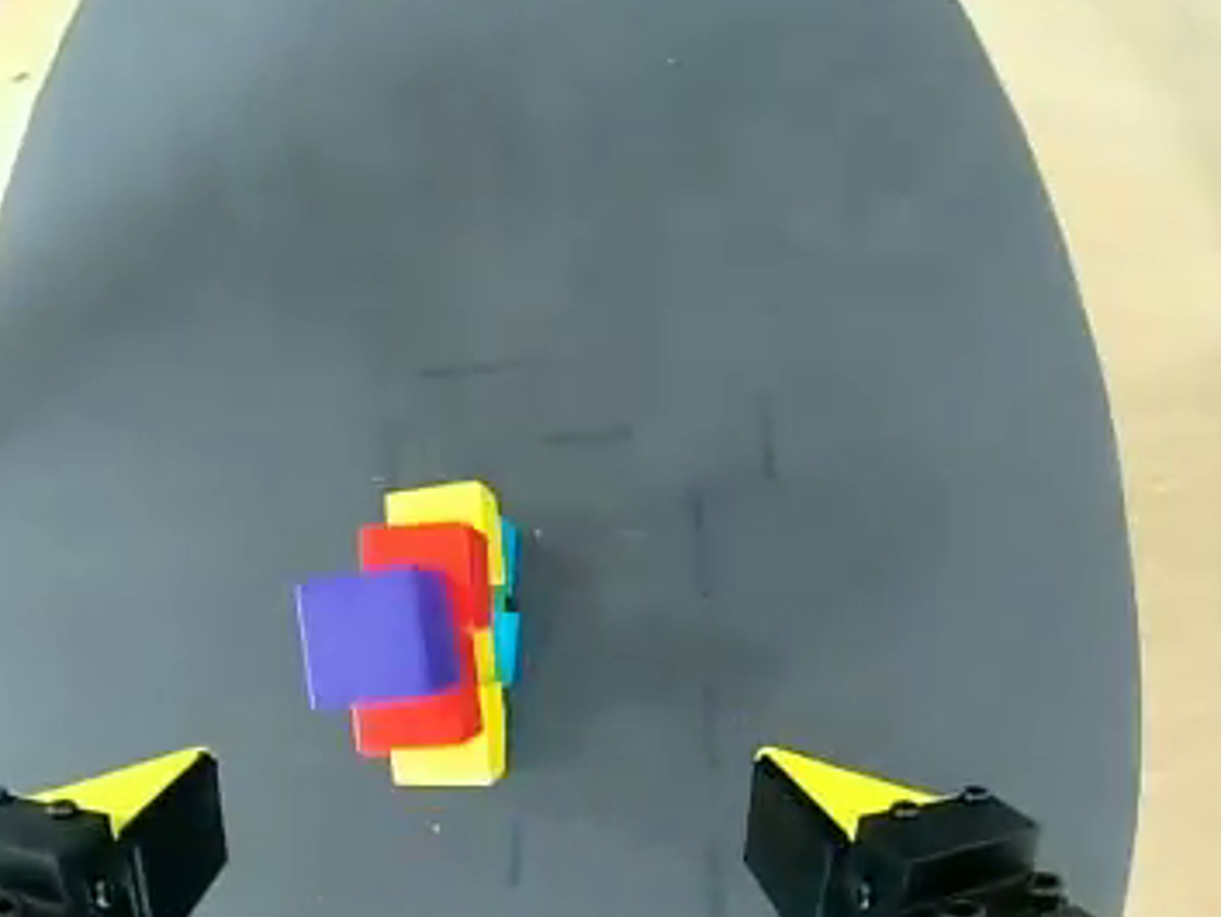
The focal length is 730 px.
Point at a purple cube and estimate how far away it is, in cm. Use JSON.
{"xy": [375, 631], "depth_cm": 15.7}
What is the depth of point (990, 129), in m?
0.30
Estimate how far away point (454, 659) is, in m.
0.17
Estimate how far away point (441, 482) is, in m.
0.32
